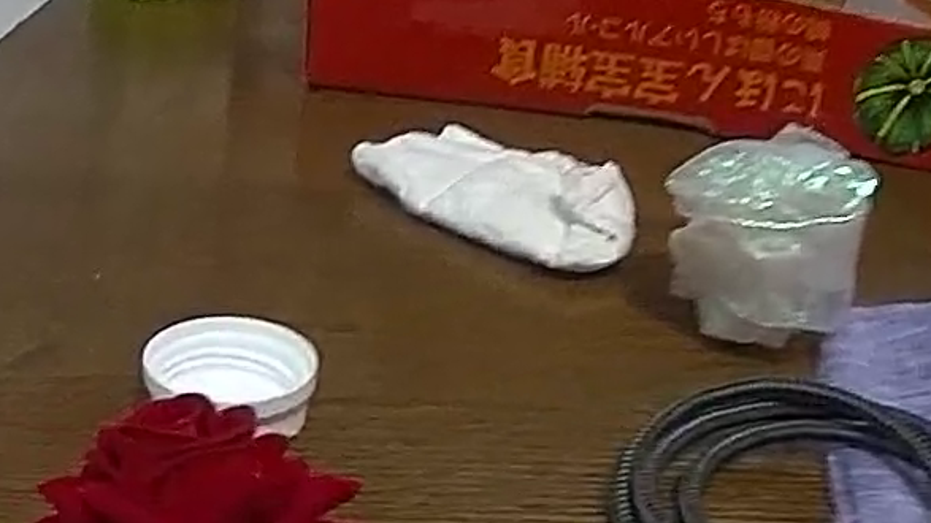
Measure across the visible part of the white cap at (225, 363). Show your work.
Actual size ≈ 4.3 cm
Opposite edges: (149, 340), (315, 391)
Apparent size = √((315 - 149)² + (391 - 340)²) = 174 px
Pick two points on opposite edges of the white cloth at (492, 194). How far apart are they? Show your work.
Actual size ≈ 10.6 cm
Opposite edges: (349, 160), (635, 228)
Apparent size = √((635 - 349)² + (228 - 160)²) = 294 px
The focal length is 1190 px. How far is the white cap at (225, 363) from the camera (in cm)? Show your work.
Distance = focal length × actual size / apparent size = 1190 × 4.3 / 174 = 29.4 cm
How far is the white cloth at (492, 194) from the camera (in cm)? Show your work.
Distance = focal length × actual size / apparent size = 1190 × 10.6 / 294 = 42.9 cm
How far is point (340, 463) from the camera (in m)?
0.28
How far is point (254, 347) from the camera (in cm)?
28.5
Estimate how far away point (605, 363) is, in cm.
32.9
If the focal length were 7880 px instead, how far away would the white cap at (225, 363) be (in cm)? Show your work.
Distance = focal length × actual size / apparent size = 7880 × 4.3 / 174 = 194.7 cm
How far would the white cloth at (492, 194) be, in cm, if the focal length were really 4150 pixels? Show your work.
Distance = focal length × actual size / apparent size = 4150 × 10.6 / 294 = 149.6 cm
